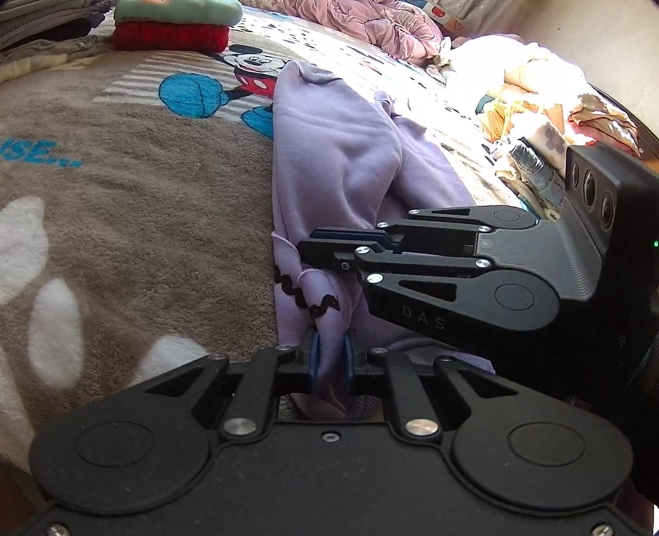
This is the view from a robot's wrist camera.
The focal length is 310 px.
Need to know how much deeper the bed @ (136, 215) is than the spot at pixel (438, 299). Answer in meters. Use a full sentence.
The bed @ (136, 215) sits deeper in the scene than the spot at pixel (438, 299), by 0.042 metres.
i need the depth for the spot at pixel (259, 270)
Answer in meters. Use a full sentence.
From where the picture was taken, the spot at pixel (259, 270) is about 0.177 metres away.
State how much farther from the camera the spot at pixel (441, 161) is than the spot at pixel (494, 311). Answer in meters. Use a full sentence.
Seen from the camera, the spot at pixel (441, 161) lies further off than the spot at pixel (494, 311) by about 0.248 metres.
Find the depth of the spot at pixel (139, 192). Answer in meters. Use a full sentence.
The distance between the lens and the spot at pixel (139, 192) is 0.167 metres.
Given the spot at pixel (436, 476) and the spot at pixel (225, 235), return the one farther from the camera. Use a full sentence.
Measured from the camera, the farther of the spot at pixel (436, 476) and the spot at pixel (225, 235) is the spot at pixel (225, 235).
